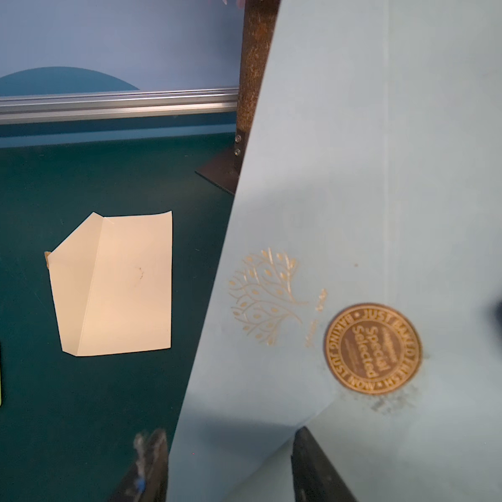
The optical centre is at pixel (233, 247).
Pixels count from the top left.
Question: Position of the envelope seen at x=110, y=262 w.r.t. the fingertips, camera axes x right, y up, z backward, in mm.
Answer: (-167, 64, -302)

